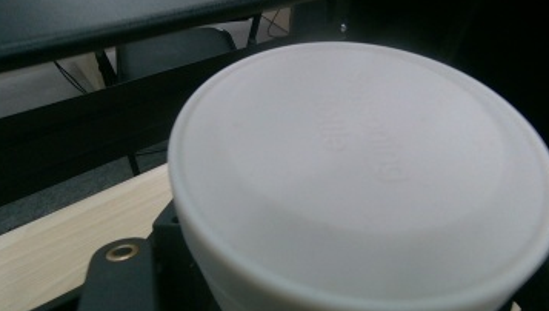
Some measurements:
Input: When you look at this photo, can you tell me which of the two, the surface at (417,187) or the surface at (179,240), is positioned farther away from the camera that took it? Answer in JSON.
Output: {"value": "surface at (179,240)"}
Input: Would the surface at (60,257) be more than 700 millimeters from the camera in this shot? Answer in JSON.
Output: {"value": false}
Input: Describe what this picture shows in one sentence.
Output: A round, smooth white object with faint embossed markings fills much of the view, with black gripper parts beside it, a light wooden surface below, and dark furniture in the background.
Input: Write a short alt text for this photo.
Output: Round white object close up near a black gripper
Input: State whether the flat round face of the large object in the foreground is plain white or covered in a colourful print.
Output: Plain white
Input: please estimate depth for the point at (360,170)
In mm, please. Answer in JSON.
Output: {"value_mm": 72}
